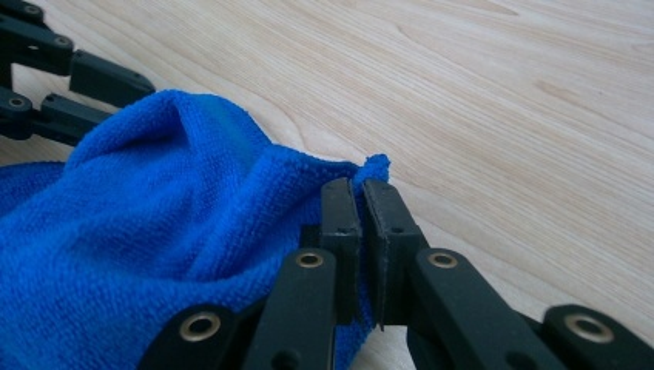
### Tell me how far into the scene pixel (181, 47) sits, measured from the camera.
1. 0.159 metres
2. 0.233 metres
2

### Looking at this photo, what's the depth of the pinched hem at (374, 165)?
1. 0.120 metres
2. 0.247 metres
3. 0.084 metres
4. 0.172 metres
1

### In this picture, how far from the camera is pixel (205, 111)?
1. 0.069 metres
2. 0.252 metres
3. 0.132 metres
3

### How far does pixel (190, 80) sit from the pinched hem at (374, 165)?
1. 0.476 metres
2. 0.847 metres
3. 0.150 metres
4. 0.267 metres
3

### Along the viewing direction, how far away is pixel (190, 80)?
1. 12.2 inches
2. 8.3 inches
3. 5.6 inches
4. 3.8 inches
2

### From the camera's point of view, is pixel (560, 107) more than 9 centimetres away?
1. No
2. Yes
2

